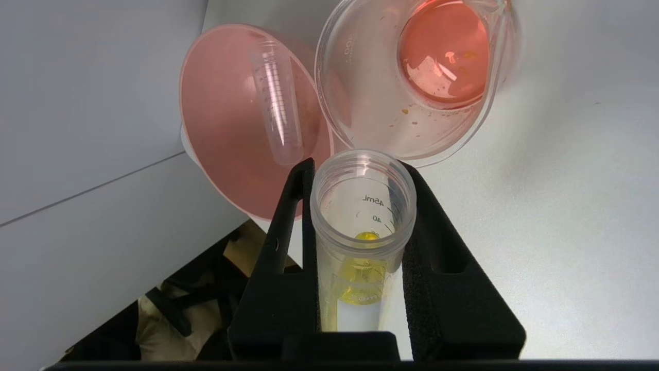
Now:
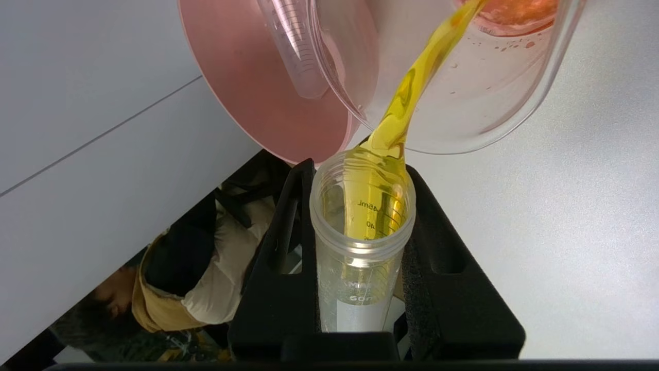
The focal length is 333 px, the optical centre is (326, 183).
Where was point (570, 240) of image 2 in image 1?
[518, 288]
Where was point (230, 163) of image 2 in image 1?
[179, 255]
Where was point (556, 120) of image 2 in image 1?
[490, 176]
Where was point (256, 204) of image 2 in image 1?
[198, 308]
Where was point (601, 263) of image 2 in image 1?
[547, 307]
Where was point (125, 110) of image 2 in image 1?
[91, 177]
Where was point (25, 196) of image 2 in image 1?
out of view
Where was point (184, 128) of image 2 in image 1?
[142, 206]
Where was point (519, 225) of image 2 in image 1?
hidden
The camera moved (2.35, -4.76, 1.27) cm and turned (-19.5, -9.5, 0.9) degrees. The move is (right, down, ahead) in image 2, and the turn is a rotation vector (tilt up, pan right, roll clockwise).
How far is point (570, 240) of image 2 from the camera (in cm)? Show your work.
Match in image 1: (518, 288)
Lens distortion: small
Without the rotation = (518, 288) rotated by (19.5, 9.5, -0.9) degrees = (589, 173)
Disparity in y = 173 − 240 = -67 px
Pixels from centre = 173 − 183 = -10 px
Depth = (focal length × move down − pixels from centre × move ahead) ÷ disparity = (333 × (-4.76) − (-10) × 1.27) ÷ (-67) = (-1585.08 − (-12.7)) ÷ (-67) = -1572.38 ÷ (-67) = 23.5 cm
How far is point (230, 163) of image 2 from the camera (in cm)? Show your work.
Match in image 1: (179, 255)
Lens distortion: small
Without the rotation = (179, 255) rotated by (19.5, 9.5, -0.9) degrees = (243, 141)
Disparity in y = 141 − 163 = -22 px
Pixels from centre = 141 − 183 = -42 px
Depth = (focal length × move down − pixels from centre × move ahead) ÷ disparity = (333 × (-4.76) − (-42) × 1.27) ÷ (-22) = (-1585.08 − (-53.34)) ÷ (-22) = -1531.74 ÷ (-22) = 69.6 cm
